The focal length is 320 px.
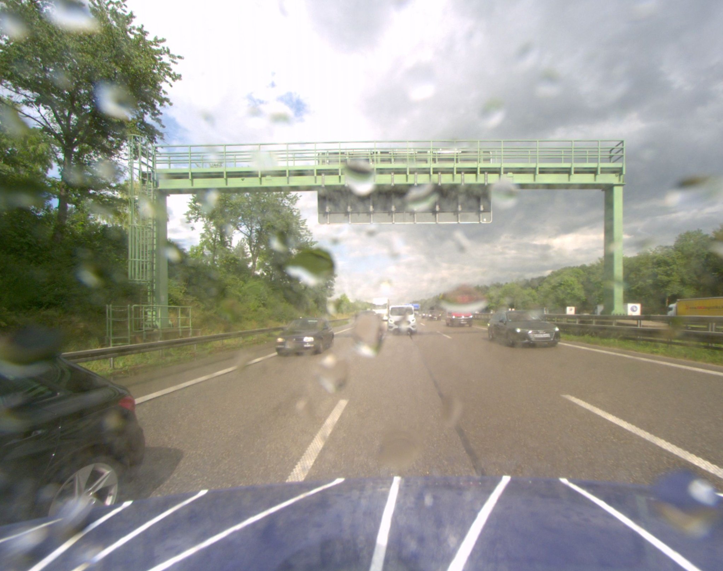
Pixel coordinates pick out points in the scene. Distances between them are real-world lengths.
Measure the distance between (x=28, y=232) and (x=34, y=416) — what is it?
16.7 m

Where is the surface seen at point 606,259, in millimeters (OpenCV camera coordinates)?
(10919, -1153, 13310)

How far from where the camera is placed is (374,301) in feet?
182

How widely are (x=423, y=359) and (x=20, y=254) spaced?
52.7 ft

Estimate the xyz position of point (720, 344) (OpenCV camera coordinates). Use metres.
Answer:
(9.14, 1.47, 7.10)

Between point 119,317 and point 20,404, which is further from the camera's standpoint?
point 119,317

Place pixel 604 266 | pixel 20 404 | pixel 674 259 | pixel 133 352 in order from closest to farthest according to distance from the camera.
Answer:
pixel 20 404 → pixel 133 352 → pixel 604 266 → pixel 674 259

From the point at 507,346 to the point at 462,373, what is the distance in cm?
572

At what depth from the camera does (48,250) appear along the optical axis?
15.5 meters

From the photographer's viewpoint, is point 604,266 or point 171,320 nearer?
point 604,266

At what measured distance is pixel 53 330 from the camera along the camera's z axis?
12.7 m

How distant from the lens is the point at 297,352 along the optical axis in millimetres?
11958

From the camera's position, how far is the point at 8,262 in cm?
1348

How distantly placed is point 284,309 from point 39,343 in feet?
72.8

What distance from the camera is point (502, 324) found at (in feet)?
43.3

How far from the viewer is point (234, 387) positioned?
7.68 m

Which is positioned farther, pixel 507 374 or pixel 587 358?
pixel 587 358

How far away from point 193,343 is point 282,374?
661 cm

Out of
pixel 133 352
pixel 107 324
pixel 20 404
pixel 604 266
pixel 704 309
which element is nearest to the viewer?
pixel 20 404

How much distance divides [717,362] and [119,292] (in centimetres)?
2259

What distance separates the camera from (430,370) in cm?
857

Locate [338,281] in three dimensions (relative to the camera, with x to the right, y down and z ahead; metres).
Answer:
(-3.78, -0.42, 58.36)

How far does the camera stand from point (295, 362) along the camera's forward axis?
11424 millimetres
